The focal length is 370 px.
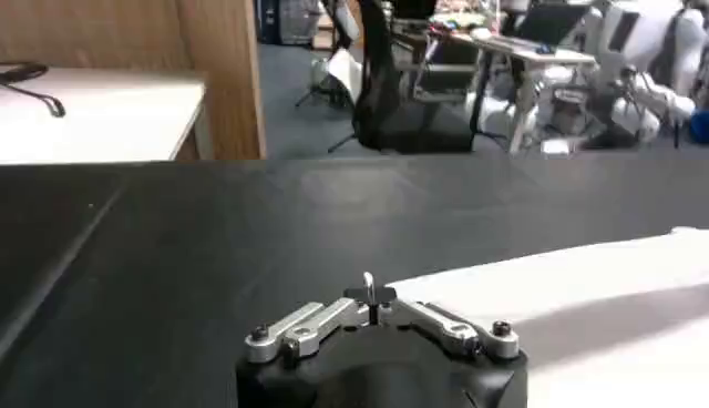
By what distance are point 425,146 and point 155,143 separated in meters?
1.25

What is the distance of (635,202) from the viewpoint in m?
0.49

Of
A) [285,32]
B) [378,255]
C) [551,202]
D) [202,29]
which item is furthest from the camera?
[285,32]

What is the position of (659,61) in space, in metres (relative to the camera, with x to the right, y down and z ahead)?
(1.396, -0.647, 1.649)

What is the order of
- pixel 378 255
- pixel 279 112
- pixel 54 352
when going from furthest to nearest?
pixel 279 112 > pixel 378 255 > pixel 54 352

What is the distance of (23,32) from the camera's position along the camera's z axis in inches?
39.83

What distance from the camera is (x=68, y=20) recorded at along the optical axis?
1023 mm

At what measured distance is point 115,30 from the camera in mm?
1061

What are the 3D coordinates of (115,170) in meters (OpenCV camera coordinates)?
(-0.326, -0.047, 0.502)

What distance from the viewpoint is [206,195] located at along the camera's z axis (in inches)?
18.13

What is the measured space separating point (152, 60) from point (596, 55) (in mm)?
1959

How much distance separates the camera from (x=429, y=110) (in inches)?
60.18

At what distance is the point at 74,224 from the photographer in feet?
1.31

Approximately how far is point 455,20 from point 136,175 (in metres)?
2.07

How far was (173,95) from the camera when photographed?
2.760 ft

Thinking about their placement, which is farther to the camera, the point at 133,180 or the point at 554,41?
the point at 554,41

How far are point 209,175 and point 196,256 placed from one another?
17.1cm

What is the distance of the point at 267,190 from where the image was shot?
1.577ft

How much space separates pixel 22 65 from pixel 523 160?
4.044ft

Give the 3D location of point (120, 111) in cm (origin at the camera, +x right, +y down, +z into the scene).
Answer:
(-47.0, -18.8, 73.6)

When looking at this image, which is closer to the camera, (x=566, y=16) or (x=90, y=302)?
(x=90, y=302)

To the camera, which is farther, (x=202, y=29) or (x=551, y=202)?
(x=202, y=29)

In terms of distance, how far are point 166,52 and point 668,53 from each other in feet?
6.69
